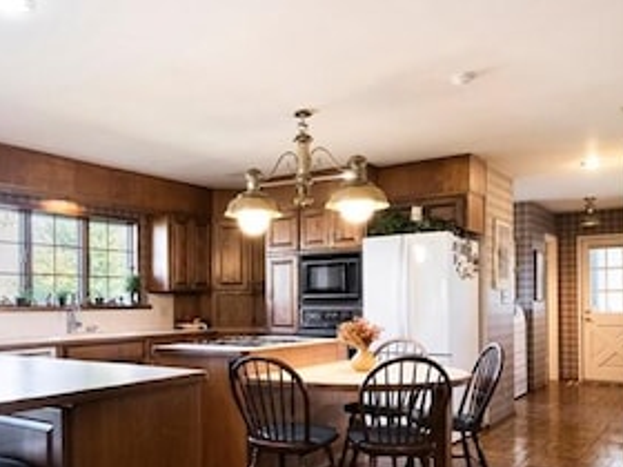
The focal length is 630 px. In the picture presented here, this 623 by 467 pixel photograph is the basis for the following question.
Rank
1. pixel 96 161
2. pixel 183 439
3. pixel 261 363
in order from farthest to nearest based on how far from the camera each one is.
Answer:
pixel 96 161, pixel 261 363, pixel 183 439

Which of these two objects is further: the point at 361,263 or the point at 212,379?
the point at 361,263

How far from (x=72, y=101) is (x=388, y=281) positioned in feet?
9.05

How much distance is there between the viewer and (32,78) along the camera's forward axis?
11.5ft

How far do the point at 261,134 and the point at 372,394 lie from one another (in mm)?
2299

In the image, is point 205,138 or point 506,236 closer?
point 205,138

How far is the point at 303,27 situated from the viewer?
9.80ft

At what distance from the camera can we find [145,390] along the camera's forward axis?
85.9 inches

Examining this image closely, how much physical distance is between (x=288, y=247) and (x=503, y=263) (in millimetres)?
2096

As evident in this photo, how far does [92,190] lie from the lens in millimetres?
5569

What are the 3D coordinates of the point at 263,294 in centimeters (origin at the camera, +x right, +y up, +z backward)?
(-52, -66, -657)

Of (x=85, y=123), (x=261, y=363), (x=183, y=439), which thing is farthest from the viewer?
(x=85, y=123)

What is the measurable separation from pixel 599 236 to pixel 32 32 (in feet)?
25.9

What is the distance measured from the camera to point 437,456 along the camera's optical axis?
323 centimetres

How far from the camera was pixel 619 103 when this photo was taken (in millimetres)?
4241

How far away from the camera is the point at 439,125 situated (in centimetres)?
467

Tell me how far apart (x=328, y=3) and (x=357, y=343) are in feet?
6.13

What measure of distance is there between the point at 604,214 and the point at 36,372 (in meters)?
8.22

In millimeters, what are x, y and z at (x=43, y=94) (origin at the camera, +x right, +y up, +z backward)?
(-1613, 818, -3779)

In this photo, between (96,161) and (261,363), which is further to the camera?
(96,161)

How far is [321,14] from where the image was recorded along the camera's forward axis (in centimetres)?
286

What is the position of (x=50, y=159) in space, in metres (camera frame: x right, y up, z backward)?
(-2.19, 0.61, -5.21)

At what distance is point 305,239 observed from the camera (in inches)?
240
